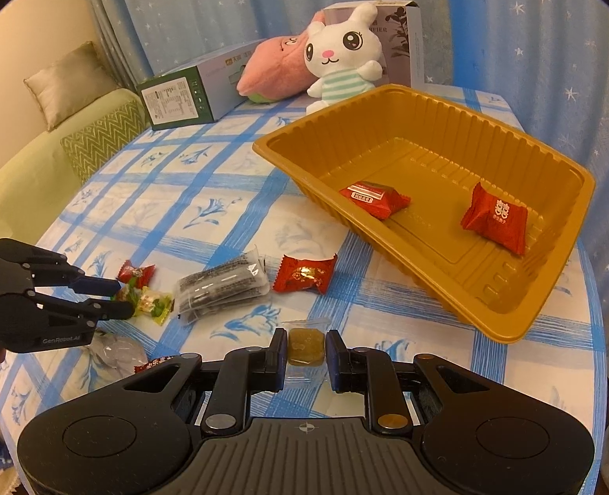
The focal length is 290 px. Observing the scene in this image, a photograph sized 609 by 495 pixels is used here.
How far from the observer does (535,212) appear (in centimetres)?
23.1

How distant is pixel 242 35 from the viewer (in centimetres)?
71.0

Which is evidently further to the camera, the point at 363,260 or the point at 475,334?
the point at 363,260

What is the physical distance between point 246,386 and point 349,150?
0.304 meters

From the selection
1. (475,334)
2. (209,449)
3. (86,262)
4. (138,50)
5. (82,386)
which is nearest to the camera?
(209,449)

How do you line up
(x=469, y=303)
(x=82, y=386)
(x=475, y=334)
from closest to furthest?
(x=469, y=303), (x=475, y=334), (x=82, y=386)

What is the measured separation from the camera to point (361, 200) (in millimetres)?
231

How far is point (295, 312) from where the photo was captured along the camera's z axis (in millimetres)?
221

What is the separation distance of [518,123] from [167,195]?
570 mm

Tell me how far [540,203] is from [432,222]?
0.412ft

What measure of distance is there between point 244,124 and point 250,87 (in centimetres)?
7.0

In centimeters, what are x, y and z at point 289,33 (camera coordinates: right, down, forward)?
(-4.1, -59.5, 66.0)

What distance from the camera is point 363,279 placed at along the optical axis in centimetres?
23.0

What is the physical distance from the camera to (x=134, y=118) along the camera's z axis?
109.8 cm

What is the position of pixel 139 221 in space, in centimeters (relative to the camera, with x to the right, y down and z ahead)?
(-22.0, -3.7, 35.0)

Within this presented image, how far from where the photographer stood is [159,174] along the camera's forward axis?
16.78 inches

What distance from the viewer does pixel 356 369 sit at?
91mm

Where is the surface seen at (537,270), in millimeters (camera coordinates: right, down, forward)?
(145, 12, 141)

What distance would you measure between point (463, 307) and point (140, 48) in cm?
156.6

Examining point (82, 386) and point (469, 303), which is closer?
point (469, 303)

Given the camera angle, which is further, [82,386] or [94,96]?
[94,96]

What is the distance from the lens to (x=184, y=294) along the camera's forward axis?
0.226 meters

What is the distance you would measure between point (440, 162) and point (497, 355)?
22.4 centimetres
